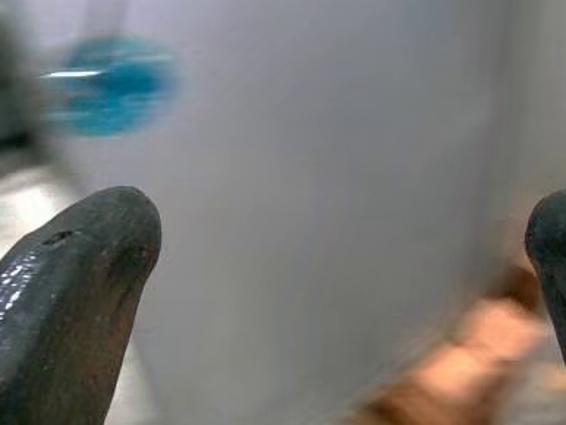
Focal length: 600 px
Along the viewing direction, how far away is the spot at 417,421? 32.7 inches from the camera.
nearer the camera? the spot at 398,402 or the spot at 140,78 The spot at 140,78, I think.
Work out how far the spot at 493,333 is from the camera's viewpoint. Somewhere near 34.0 inches.
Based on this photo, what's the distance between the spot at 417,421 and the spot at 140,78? Just about 25.5 inches.
